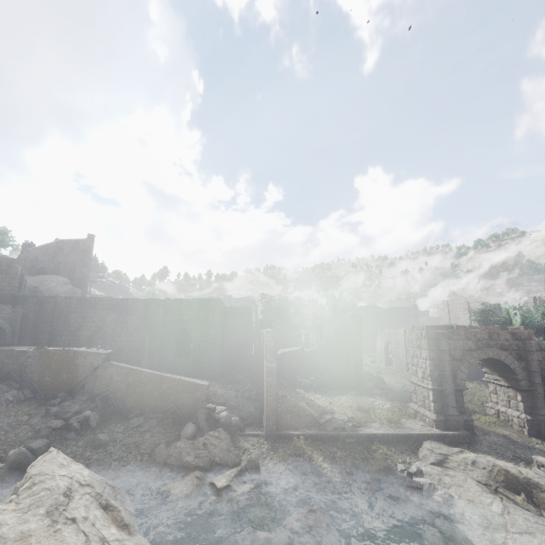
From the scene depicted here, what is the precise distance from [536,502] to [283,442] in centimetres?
1062

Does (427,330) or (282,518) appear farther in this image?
(427,330)

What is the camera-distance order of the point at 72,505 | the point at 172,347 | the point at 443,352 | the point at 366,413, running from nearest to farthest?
the point at 72,505 < the point at 443,352 < the point at 366,413 < the point at 172,347

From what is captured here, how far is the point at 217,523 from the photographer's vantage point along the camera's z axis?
1018 cm

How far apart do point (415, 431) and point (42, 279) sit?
190 feet

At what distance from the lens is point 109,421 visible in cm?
1484

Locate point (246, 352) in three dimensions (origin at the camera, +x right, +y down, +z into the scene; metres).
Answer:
(-2.51, 7.69, 26.31)

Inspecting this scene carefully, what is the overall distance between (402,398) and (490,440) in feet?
21.8

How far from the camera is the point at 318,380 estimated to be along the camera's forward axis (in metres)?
23.6

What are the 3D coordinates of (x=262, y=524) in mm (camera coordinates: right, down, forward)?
(-369, 9519, 10273)

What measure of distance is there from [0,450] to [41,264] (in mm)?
50283

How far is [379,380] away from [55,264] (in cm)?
5888

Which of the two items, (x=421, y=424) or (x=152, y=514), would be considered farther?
(x=421, y=424)

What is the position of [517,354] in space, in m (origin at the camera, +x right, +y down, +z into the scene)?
(15.60, 5.23, 17.36)

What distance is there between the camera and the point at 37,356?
1608 centimetres

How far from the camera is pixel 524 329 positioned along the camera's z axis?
18.7 metres

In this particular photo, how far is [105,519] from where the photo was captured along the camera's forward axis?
7691 millimetres

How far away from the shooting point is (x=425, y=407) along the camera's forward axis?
17484 mm

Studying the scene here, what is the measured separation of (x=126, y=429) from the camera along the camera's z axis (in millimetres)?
14312

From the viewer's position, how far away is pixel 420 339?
1816 cm

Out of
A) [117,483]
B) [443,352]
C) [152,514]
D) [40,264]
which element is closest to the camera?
[152,514]

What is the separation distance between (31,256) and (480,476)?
6610 centimetres

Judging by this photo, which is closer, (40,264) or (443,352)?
(443,352)
